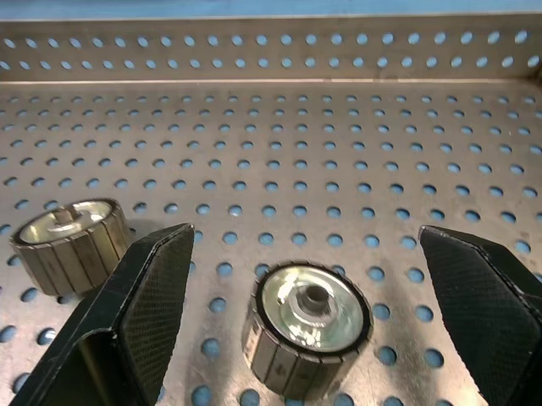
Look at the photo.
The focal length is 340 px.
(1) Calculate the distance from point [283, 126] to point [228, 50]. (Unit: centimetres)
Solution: Close to 8 cm.
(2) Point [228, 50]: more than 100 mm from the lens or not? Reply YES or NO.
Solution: YES
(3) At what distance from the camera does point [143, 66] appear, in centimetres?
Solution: Around 24 cm.
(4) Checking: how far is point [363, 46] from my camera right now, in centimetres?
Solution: Depth: 22 cm.
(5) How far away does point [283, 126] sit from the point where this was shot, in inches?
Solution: I'd estimate 8 in.
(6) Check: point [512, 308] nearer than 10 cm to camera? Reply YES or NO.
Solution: YES
